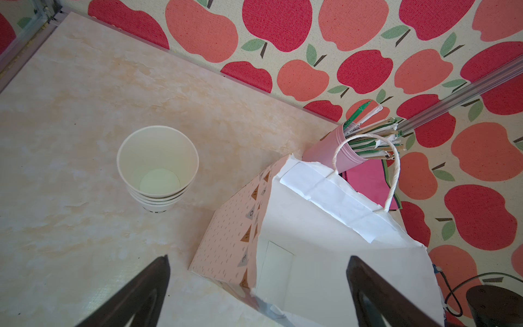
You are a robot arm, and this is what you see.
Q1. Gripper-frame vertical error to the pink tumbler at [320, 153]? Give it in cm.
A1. The gripper should go 12.5 centimetres down.

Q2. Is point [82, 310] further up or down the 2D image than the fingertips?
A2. In the 2D image, point [82, 310] appears further down.

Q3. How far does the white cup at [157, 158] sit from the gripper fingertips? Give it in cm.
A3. 25.2 centimetres.

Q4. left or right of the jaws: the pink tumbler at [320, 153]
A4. Right for the pink tumbler at [320, 153].

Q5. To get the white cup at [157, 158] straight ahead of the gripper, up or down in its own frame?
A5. The gripper should go down.

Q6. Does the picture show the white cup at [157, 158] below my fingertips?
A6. No.

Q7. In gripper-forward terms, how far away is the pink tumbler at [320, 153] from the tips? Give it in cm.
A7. Around 39.5 centimetres to go.

